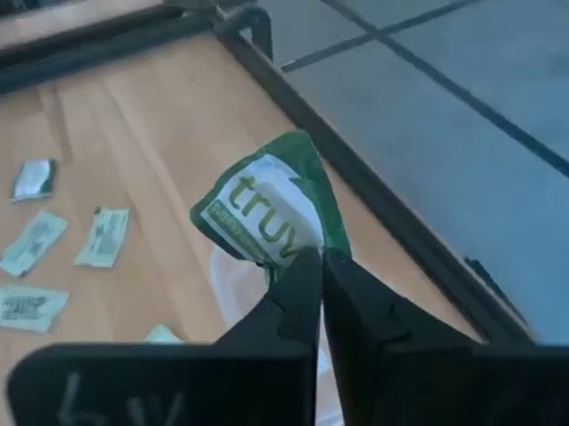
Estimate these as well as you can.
Quick sanity check: the point at column 2, row 60 more than 220 mm out from the camera?
yes

Quick sanity check: the point at column 174, row 185 more than 500 mm out from the camera?
no

Quick sanity check: the point at column 324, row 284 more than 47 mm out from the camera?
yes

